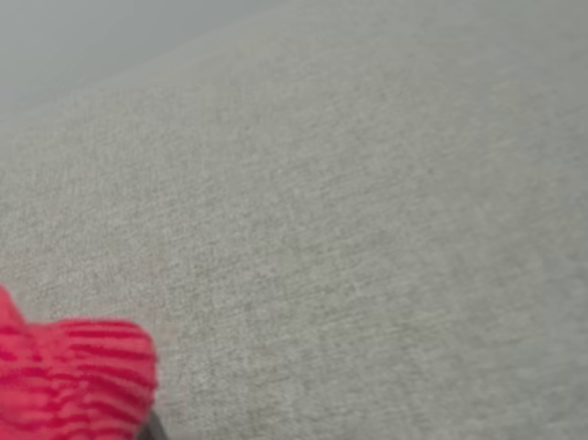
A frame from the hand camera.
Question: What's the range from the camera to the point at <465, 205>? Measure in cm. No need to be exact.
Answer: 16 centimetres.

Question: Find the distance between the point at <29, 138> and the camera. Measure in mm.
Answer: Somewhere near 260 millimetres.

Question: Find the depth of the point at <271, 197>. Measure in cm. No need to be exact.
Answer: Around 18 centimetres.

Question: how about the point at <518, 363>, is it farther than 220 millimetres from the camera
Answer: No.

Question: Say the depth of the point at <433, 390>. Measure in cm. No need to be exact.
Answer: 12 centimetres or so.

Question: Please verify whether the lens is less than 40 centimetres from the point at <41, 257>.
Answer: Yes.

